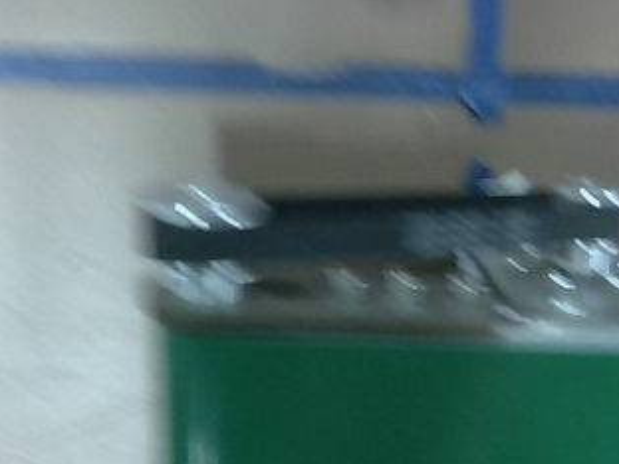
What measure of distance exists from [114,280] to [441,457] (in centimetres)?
11.5

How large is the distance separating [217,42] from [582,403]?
5.38 inches

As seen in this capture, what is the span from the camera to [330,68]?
262mm

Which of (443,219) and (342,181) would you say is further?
(342,181)

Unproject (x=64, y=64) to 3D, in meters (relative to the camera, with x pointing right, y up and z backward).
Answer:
(-0.068, 0.046, -0.259)

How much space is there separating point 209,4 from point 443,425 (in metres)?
0.13

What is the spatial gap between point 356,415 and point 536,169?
102 mm

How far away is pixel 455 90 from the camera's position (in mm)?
265

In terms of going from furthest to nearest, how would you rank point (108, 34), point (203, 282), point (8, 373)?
point (8, 373)
point (108, 34)
point (203, 282)

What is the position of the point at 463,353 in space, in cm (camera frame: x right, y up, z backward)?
(3.5, -2.8, -21.1)

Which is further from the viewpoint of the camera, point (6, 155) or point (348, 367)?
point (6, 155)

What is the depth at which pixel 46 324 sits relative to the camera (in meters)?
0.28

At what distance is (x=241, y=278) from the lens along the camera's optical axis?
0.681 ft

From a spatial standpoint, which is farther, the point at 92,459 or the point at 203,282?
the point at 92,459

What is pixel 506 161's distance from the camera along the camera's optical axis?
0.27m

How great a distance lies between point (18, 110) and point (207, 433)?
11.1 centimetres

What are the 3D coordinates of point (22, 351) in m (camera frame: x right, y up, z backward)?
(-0.088, -0.037, -0.283)

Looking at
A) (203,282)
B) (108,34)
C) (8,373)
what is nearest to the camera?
(203,282)

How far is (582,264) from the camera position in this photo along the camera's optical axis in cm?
23.6

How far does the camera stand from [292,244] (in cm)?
20.7

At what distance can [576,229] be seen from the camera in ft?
0.76

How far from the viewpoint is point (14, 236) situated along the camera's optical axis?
27.3 centimetres

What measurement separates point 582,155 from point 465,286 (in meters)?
0.08
